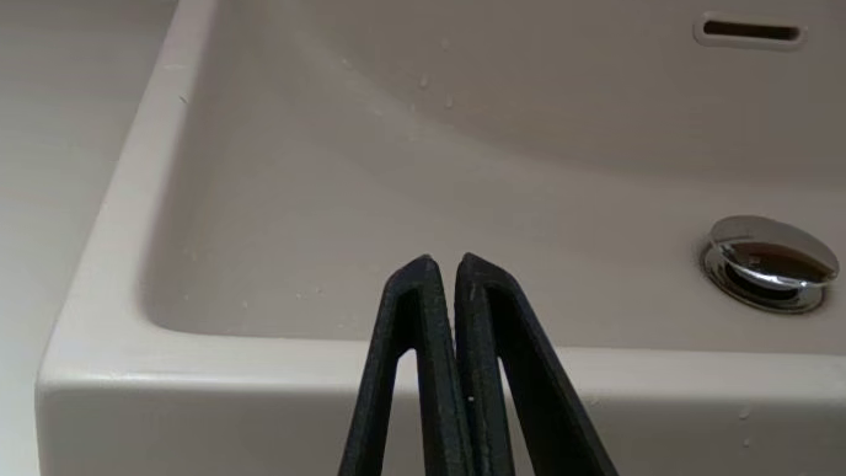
1. If the chrome drain plug were shoved to the left across the picture, would it head toward the middle or the edge?
the middle
2. Is a leftward sweep from the image centre the one that risks meeting the chrome drain plug?
no
